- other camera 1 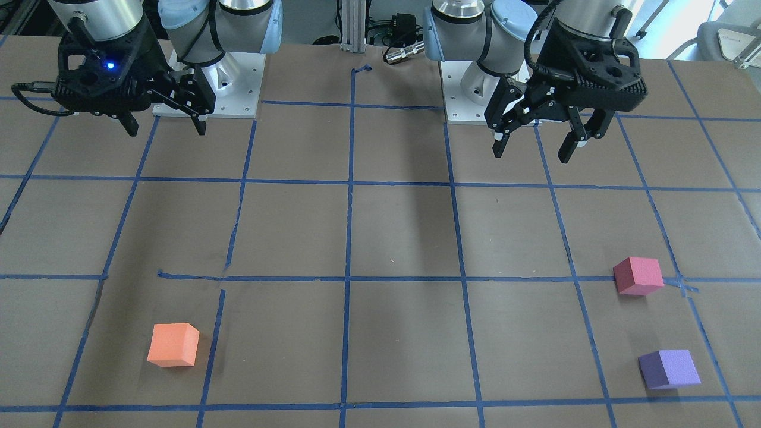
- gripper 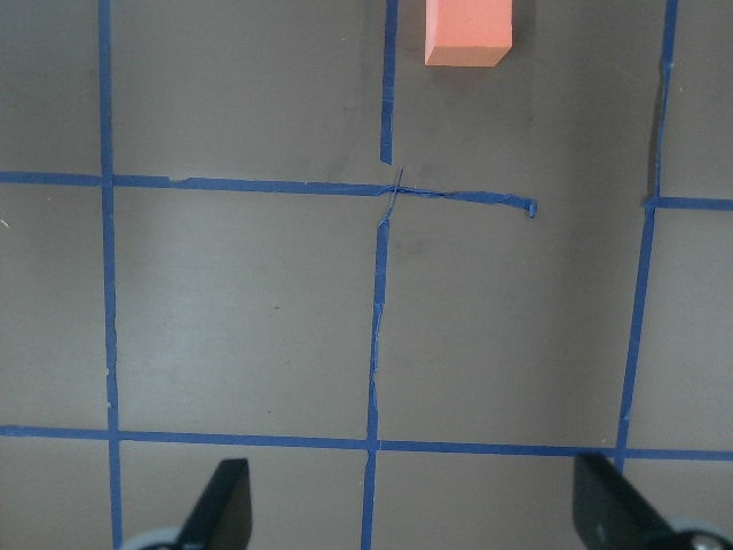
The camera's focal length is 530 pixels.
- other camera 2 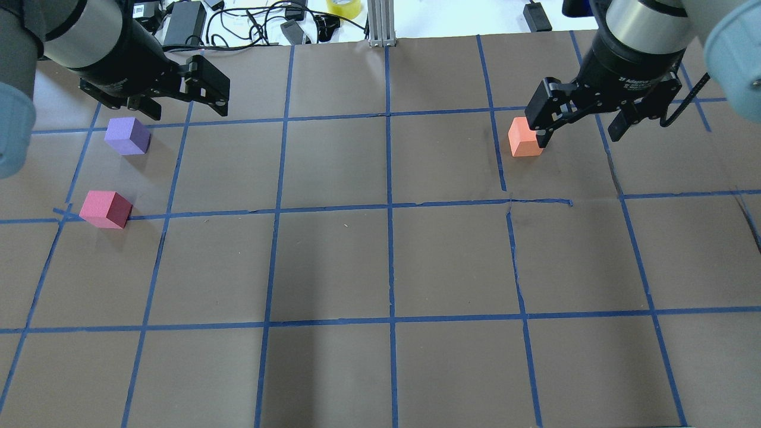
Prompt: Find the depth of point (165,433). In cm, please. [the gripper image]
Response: 50.3 cm

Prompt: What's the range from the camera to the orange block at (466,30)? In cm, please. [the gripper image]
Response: 39.4 cm

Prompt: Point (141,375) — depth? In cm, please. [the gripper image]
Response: 49.4 cm

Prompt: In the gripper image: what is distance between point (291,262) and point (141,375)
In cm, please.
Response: 17.7 cm

